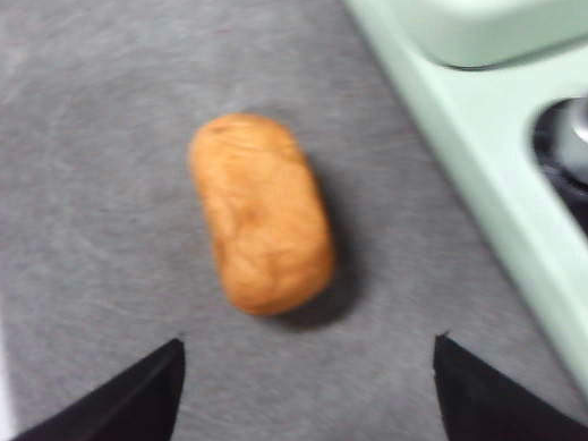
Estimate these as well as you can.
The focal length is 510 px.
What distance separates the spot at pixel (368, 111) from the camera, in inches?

That's 10.8 in.

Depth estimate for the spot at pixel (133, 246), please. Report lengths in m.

I'd say 0.241 m.

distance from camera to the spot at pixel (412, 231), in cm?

Maybe 24.4 cm.

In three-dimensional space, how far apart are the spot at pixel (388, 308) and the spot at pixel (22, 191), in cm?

The distance is about 18.4 cm.

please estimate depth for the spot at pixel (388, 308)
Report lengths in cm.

Maybe 22.7 cm.

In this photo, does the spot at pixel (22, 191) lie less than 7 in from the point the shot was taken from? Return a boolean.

false

